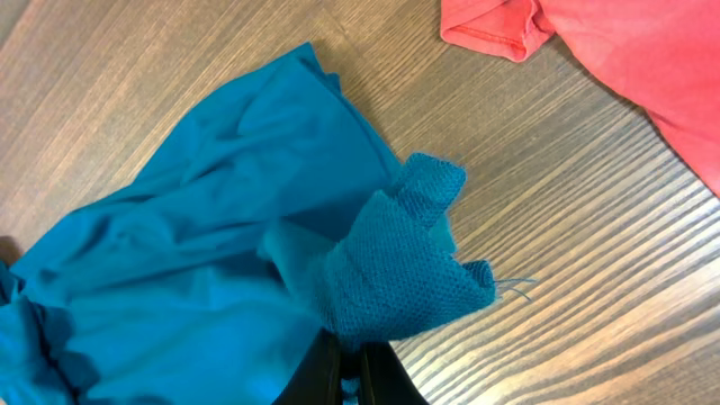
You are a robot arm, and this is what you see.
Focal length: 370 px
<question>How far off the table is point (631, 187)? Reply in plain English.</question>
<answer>It's 0.0 cm up.</answer>
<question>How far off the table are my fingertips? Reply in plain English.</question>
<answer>The tips are 20.2 cm up.</answer>
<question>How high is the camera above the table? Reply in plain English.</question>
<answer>The camera is at 29.1 cm.</answer>
